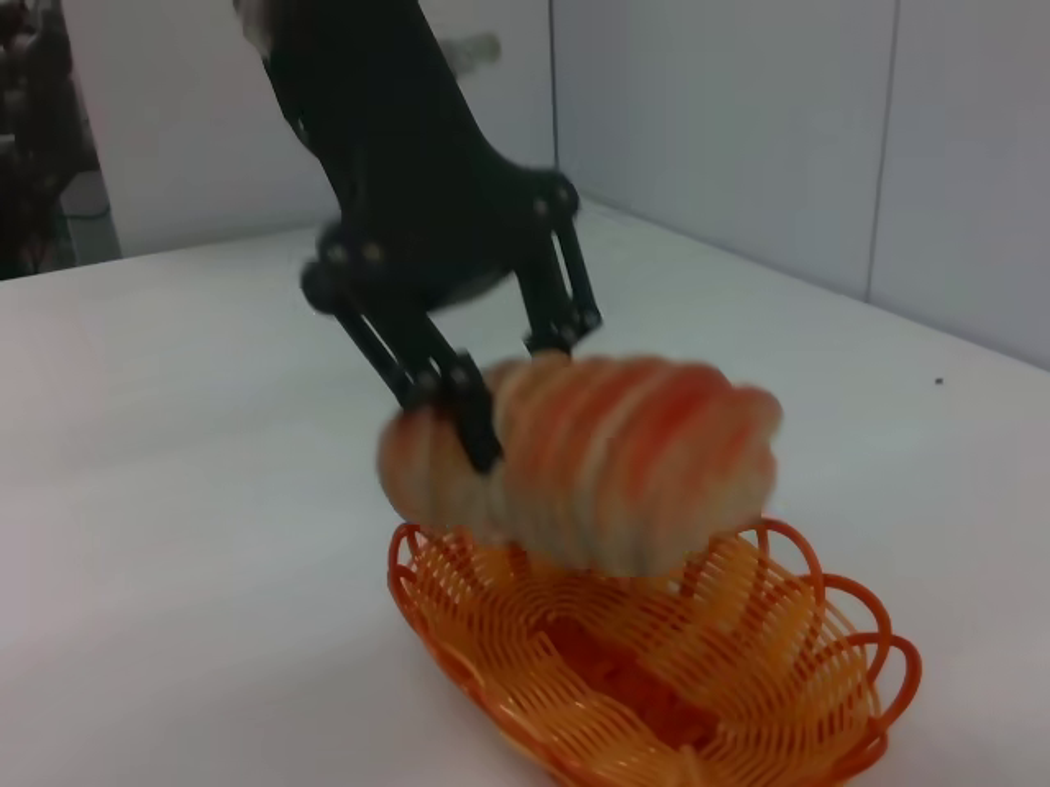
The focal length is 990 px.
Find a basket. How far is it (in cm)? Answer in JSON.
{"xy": [719, 673], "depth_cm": 31.2}
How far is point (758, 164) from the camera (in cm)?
72.4
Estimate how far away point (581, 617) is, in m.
0.343
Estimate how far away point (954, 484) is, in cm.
43.6
